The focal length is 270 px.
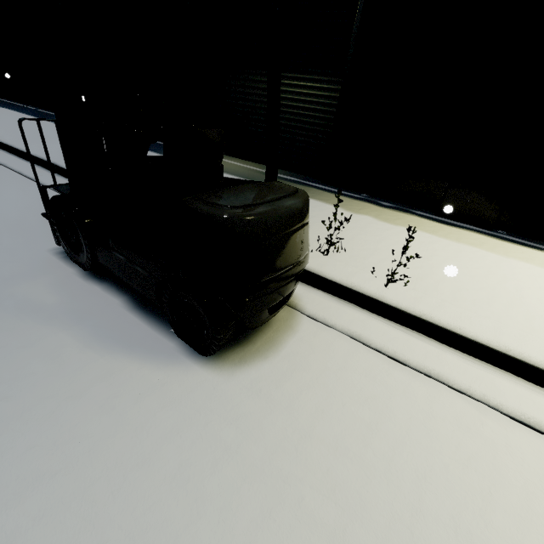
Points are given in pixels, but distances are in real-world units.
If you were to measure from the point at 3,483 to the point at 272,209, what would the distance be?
75.3 inches

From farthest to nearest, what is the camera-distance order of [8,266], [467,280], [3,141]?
[3,141], [467,280], [8,266]

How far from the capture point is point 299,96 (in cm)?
628

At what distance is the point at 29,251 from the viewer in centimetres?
294

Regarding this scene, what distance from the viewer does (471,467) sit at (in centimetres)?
162

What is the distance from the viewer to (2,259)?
276 cm

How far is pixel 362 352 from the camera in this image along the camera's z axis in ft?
7.54

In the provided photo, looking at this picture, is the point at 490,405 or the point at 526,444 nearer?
the point at 526,444

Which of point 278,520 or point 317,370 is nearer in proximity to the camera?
point 278,520

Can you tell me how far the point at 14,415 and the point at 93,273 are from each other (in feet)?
4.91

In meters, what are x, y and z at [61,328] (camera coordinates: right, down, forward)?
(-1.63, 0.44, 2.11)

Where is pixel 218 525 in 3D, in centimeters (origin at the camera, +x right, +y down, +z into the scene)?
(-24, 117, 125)

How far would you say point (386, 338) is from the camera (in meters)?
2.37

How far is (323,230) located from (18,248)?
142 inches

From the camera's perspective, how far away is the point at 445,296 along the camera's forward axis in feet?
9.00

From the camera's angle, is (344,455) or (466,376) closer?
(344,455)

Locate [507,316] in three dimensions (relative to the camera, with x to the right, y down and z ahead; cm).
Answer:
(223, 42, 258)

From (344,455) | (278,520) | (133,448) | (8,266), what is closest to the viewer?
(278,520)

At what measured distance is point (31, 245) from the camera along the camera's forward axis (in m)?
3.04

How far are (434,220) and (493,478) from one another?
4392 millimetres

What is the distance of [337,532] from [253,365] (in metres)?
1.02

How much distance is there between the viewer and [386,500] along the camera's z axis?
1.42 meters

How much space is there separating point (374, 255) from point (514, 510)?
2.40 metres
